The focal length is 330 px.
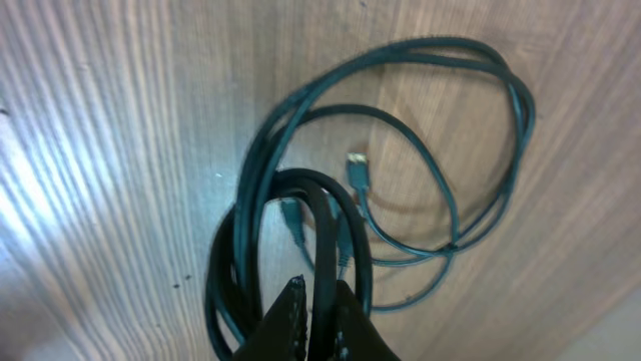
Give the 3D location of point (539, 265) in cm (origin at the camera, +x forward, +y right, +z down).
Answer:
(34.7, 23.6, 9.0)

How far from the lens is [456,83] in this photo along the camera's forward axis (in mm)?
209

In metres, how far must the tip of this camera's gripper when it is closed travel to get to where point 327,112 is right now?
0.138

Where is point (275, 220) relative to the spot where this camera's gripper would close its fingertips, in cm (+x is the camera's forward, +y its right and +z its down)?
(16.6, -3.5, -0.3)

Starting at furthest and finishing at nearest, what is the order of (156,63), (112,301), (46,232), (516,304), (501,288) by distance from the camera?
(516,304) → (501,288) → (112,301) → (46,232) → (156,63)

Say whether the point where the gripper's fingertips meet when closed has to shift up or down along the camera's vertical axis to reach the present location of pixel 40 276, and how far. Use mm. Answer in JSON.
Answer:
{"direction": "down", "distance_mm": 45}

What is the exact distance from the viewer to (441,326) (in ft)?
1.320

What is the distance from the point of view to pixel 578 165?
267mm

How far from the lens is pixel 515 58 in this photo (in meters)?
0.204

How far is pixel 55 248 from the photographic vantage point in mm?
251

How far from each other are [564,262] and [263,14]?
38.8 centimetres

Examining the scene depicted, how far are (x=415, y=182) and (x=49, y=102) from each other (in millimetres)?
245

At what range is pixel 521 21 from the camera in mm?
190

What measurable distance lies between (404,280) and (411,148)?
0.524 ft

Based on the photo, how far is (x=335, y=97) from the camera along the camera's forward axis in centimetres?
20.5

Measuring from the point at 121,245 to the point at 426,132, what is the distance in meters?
0.250

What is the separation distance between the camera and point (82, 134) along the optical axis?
0.199m

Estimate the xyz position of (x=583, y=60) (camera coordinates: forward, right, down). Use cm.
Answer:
(21.0, 17.2, -7.9)

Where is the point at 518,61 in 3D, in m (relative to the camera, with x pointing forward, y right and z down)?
(0.205, 0.126, -0.076)

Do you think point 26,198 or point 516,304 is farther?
point 516,304

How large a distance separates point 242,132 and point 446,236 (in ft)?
0.674

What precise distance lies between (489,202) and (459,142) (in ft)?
0.249

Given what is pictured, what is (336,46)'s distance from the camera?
0.611 feet

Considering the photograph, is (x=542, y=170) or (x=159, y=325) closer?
(x=542, y=170)

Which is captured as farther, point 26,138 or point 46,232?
point 46,232

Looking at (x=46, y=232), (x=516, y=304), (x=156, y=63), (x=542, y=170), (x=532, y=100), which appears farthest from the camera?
(x=516, y=304)

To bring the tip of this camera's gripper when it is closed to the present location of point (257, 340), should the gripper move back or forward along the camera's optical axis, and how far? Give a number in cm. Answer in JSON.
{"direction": "back", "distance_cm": 3.5}
